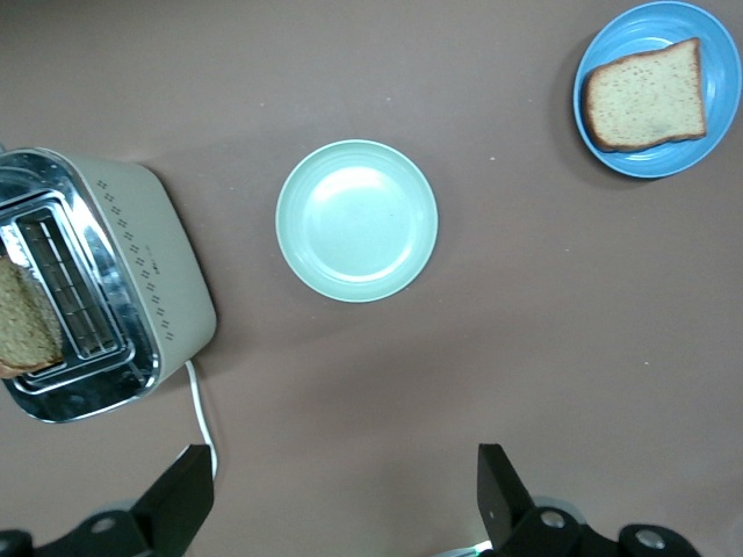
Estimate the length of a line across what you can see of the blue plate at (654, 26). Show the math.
Actual size ≈ 19.6 cm
Endpoints: (600, 32), (714, 146)
Size in the image = sqrt((714 - 600)^2 + (146 - 32)^2) = 161 px
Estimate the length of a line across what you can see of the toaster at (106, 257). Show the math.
Actual size ≈ 24.6 cm
Endpoints: (104, 160), (111, 409)
Size in the image = sqrt((111 - 104)^2 + (409 - 160)^2) = 249 px
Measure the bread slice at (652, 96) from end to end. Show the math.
Actual size ≈ 13.9 cm
Endpoints: (583, 110), (700, 87)
Size in the image = sqrt((700 - 583)^2 + (110 - 87)^2) = 119 px
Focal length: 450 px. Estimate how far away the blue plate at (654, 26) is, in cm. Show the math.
Distance = focal length * actual size / size in the image = 450 * 19.6 / 161 = 54.8 cm
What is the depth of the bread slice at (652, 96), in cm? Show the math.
Distance = focal length * actual size / size in the image = 450 * 13.9 / 119 = 52.6 cm
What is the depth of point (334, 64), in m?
0.544
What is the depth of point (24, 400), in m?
0.420
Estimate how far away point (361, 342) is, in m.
0.606
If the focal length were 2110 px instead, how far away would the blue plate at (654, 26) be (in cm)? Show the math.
Distance = focal length * actual size / size in the image = 2110 * 19.6 / 161 = 256.9 cm
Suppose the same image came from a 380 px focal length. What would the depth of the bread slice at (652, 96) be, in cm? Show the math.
Distance = focal length * actual size / size in the image = 380 * 13.9 / 119 = 44.4 cm
